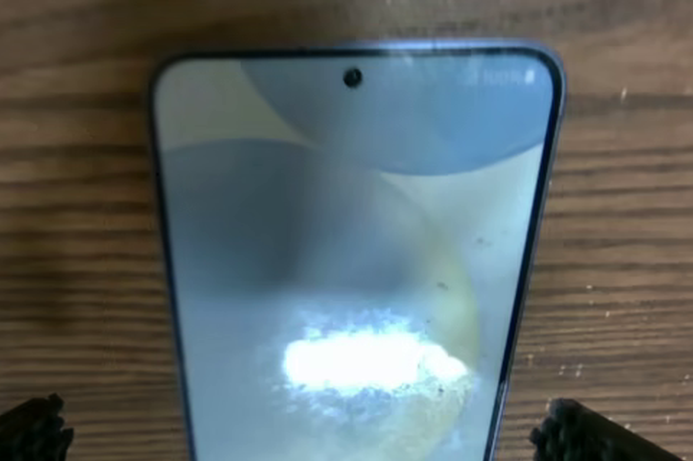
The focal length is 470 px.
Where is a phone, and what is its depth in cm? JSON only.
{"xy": [355, 157], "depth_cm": 9.1}
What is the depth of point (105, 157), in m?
0.098
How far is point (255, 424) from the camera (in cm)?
11.9
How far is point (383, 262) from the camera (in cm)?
9.9
